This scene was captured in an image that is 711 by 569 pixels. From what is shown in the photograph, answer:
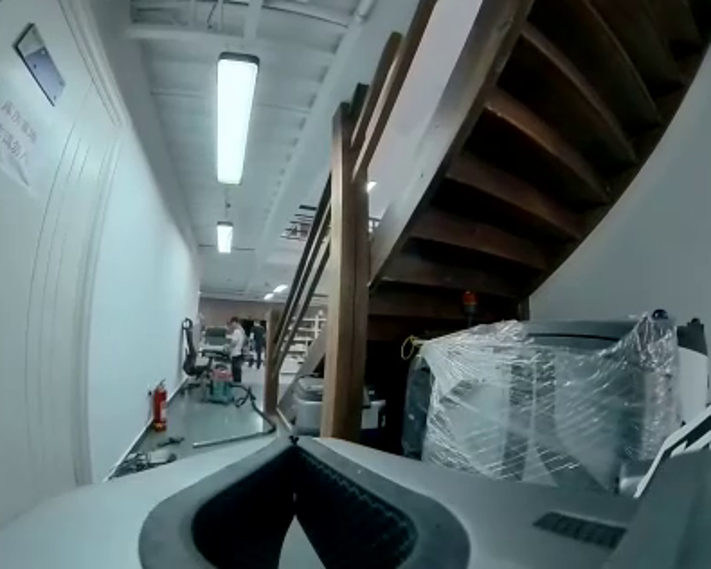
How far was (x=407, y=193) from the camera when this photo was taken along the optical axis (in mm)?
1308

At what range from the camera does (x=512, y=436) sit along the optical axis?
0.611 meters

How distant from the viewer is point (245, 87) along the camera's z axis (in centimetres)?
137.5

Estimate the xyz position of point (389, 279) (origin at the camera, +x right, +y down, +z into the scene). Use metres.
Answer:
(0.194, -0.026, 1.568)

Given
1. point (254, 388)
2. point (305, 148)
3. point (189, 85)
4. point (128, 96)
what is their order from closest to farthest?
1. point (128, 96)
2. point (189, 85)
3. point (305, 148)
4. point (254, 388)

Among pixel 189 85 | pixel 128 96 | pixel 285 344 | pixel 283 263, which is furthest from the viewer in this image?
pixel 283 263

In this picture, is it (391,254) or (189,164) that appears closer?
(391,254)

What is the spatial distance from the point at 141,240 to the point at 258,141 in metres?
1.492

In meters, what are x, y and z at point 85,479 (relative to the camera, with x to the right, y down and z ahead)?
(-1.378, 1.046, 0.771)

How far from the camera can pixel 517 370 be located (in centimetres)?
66.4

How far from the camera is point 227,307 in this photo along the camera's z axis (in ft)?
14.065

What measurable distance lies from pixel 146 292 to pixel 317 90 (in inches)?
92.45

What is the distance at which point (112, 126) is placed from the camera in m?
1.054

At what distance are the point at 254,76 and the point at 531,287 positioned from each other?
2.426m

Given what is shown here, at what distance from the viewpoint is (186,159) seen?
2.513m

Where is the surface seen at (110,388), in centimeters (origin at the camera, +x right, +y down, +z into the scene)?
(-170.6, 73.0, 134.6)

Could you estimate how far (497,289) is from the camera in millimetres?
1994

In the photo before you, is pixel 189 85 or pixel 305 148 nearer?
pixel 189 85

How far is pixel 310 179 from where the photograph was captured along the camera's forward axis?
308.7 centimetres

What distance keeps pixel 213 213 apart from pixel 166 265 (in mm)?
1500

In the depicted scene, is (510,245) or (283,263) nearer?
(510,245)

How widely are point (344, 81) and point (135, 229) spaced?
1954mm

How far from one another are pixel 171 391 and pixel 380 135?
406.1cm
